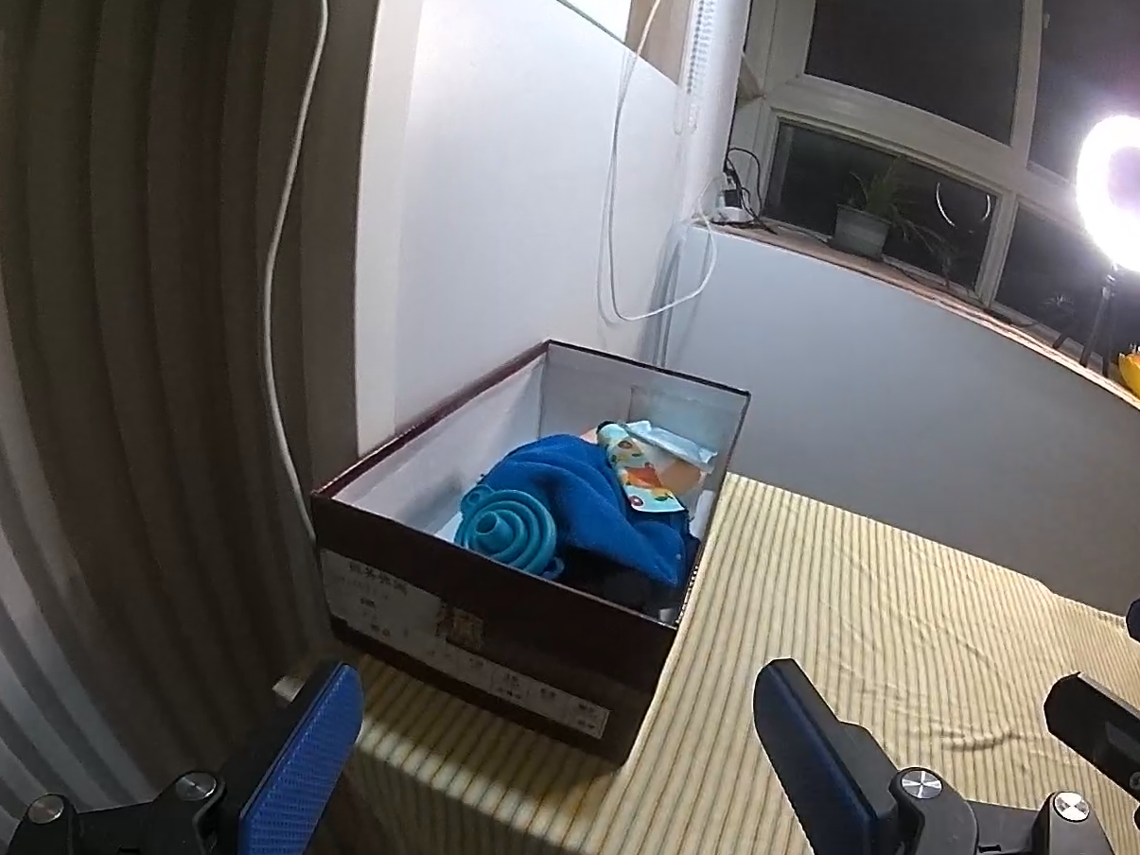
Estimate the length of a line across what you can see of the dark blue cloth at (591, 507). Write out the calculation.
Physical size ≈ 13.8 cm
Edge pixels: (516, 449), (684, 580)
Apparent size = √((684 - 516)² + (580 - 449)²) = 213 px
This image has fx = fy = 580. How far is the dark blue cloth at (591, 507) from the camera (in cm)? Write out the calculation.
Depth = focal length × physical size / apparent size = 580 × 13.8 / 213 = 37.6 cm
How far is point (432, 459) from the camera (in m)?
0.381
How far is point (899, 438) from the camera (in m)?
0.776
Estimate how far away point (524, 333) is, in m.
0.467
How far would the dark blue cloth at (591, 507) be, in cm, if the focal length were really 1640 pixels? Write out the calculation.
Depth = focal length × physical size / apparent size = 1640 × 13.8 / 213 = 106.3 cm
